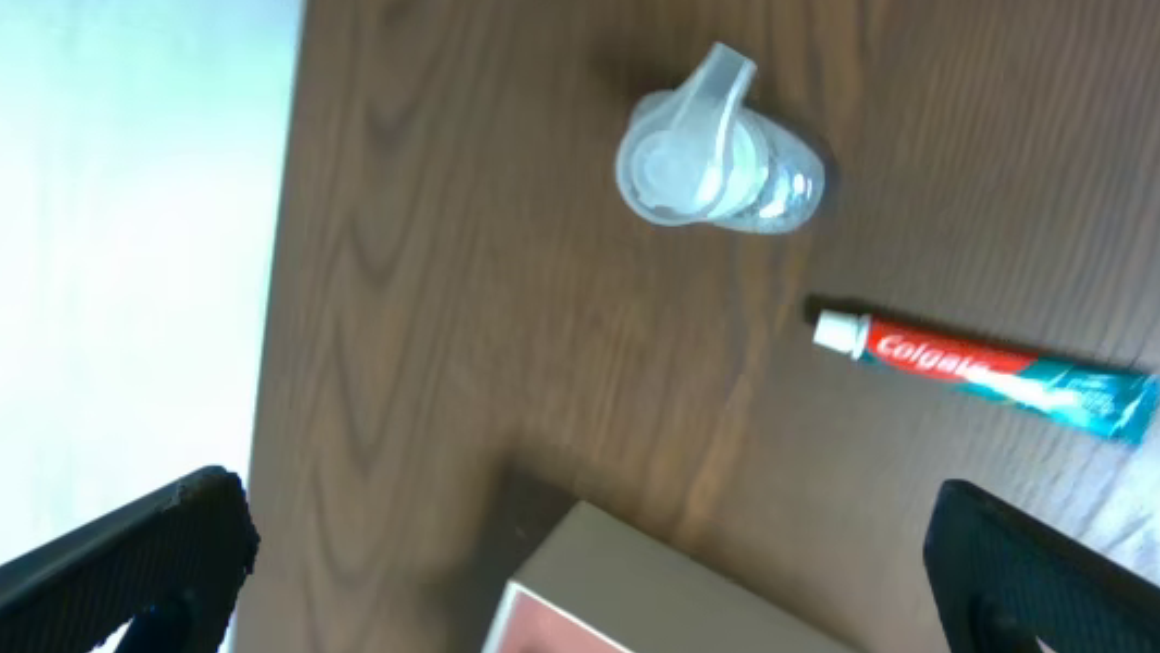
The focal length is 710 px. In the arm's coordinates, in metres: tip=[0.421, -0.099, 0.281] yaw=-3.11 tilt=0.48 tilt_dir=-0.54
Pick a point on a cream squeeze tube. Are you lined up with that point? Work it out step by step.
Cream squeeze tube: pixel (1100, 399)
Spot straight below the gripper: (813, 250)
Offset right in the picture ≈ 0.127 m
Offset up in the picture ≈ -0.057 m
Picture right, in the arm's axes = (cos(yaw), sin(yaw)) = (cos(-3.11), sin(-3.11)) = (-1.000, -0.032)
Picture up, in the arm's axes = (-sin(yaw), cos(yaw)) = (0.032, -1.000)
Move = offset right * picture right + offset up * picture up = 0.127 * (-1.000, -0.032) + (-0.057) * (0.032, -1.000) = (-0.129, 0.053) m
Target = tip + move = (0.421, -0.099) + (-0.129, 0.053) = (0.292, -0.046) m
Length of the move = sqrt((-0.129)^2 + 0.053^2) = 0.139 m
Lined up (within 0.02 m)? 0.139 >= 0.02, so no
